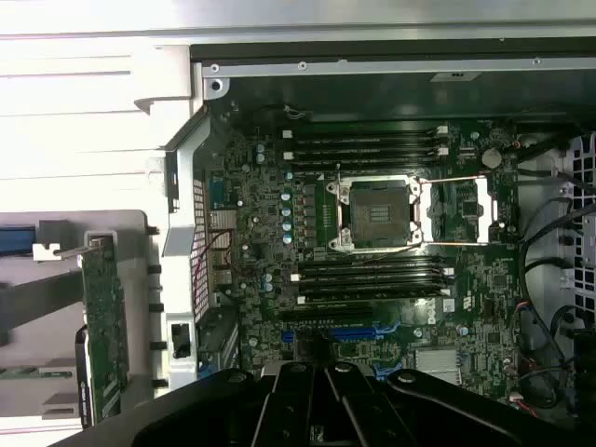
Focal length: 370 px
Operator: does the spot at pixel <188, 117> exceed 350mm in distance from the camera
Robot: No
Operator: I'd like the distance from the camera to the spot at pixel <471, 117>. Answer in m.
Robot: 0.360m
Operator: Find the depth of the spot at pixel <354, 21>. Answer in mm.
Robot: 367mm
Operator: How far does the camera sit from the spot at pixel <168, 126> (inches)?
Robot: 8.2in
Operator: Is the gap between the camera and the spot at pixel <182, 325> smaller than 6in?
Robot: No
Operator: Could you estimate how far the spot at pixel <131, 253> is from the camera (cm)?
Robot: 35.8cm
